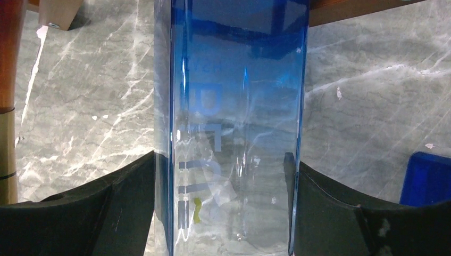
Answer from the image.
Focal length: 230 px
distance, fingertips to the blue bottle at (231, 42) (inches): 3
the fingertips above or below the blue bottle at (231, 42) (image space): below
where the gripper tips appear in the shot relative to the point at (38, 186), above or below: above
